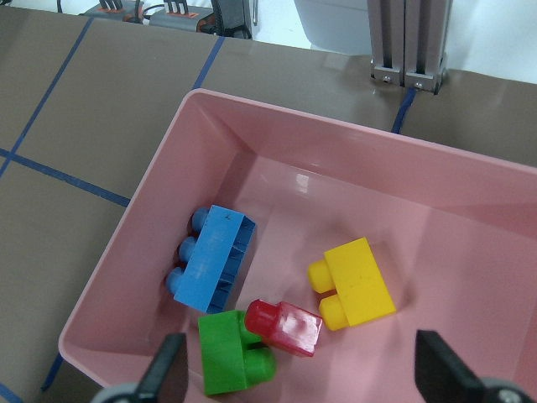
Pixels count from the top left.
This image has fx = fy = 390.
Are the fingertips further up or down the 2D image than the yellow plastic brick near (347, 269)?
down
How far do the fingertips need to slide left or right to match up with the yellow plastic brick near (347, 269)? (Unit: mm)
right 50 millimeters
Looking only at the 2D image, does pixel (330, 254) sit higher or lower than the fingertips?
higher
